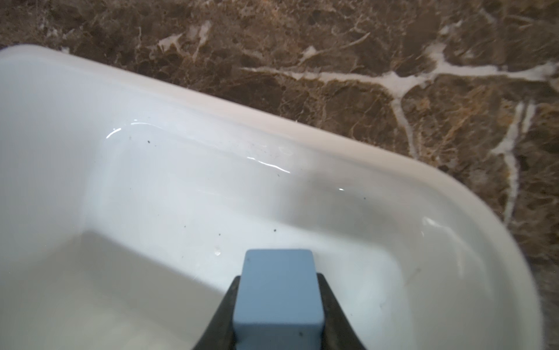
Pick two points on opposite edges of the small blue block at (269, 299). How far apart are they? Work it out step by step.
True size: about 3.0 cm
Opposite edges: (236, 299), (321, 299)
Apparent size = 321 - 236 = 85 px
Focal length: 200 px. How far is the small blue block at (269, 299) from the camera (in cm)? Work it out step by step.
Distance from the camera = focal length * true size / apparent size = 200 * 3.0 / 85 = 7.1 cm
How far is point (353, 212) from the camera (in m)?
0.121
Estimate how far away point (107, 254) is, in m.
0.151
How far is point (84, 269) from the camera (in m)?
0.146
